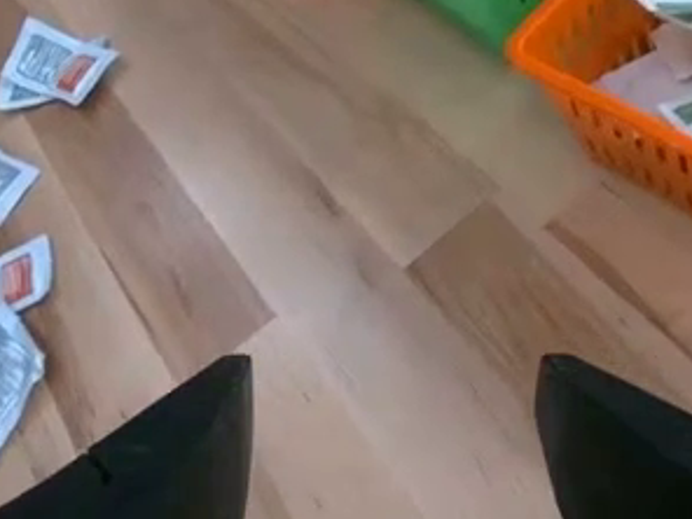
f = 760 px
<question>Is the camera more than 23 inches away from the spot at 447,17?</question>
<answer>No</answer>
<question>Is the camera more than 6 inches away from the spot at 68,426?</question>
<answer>Yes</answer>
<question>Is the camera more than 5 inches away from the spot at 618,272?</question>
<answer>Yes</answer>
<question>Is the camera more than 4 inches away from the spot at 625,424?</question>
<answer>No</answer>
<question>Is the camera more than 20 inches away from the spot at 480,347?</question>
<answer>No</answer>
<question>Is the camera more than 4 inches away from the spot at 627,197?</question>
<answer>Yes</answer>
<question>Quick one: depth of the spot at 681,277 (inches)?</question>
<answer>Roughly 8.9 inches from the viewpoint.</answer>
